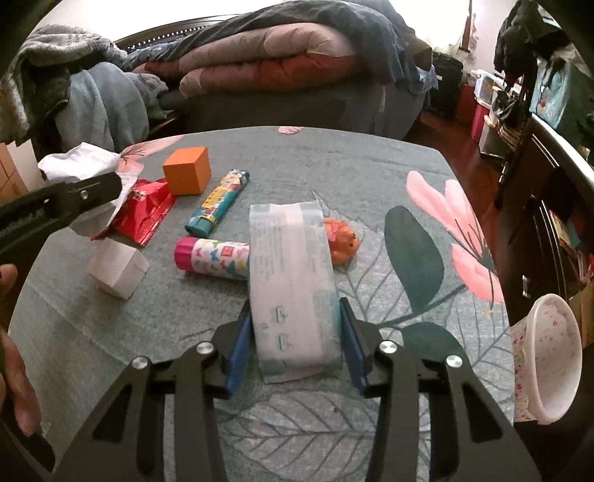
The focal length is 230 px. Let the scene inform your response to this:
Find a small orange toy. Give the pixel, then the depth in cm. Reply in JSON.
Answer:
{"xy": [343, 241], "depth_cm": 14.1}

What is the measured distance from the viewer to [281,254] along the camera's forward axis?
0.110 meters

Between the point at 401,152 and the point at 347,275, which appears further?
the point at 401,152

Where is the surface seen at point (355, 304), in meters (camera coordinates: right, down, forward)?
(0.035, 0.035, 0.132)

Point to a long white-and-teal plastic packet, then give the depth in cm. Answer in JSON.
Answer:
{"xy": [292, 282], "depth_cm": 10.5}

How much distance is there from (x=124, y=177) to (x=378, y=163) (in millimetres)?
259

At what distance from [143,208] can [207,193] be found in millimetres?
64

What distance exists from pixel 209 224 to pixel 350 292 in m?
0.114

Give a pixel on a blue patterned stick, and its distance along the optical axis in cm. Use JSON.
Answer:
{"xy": [219, 202], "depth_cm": 17.6}

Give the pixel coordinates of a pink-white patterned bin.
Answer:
[549, 356]

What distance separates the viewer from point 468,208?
0.187 metres

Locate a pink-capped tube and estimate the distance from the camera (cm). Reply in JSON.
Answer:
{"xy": [215, 257], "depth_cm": 12.9}

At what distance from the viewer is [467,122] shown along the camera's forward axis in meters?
1.692

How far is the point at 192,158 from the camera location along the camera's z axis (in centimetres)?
18.0

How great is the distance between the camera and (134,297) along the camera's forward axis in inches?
5.23

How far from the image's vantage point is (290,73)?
1.200 feet

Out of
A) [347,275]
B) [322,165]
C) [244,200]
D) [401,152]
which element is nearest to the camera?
[347,275]

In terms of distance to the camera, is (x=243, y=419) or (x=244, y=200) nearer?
(x=243, y=419)

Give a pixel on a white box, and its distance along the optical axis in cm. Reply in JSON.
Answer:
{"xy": [117, 271], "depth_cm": 12.5}

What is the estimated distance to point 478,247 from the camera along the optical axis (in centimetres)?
15.6

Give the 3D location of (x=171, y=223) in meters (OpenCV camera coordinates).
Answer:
(-0.111, -0.020, 0.178)

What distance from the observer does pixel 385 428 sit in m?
0.041

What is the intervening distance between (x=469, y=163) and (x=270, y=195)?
1.743m
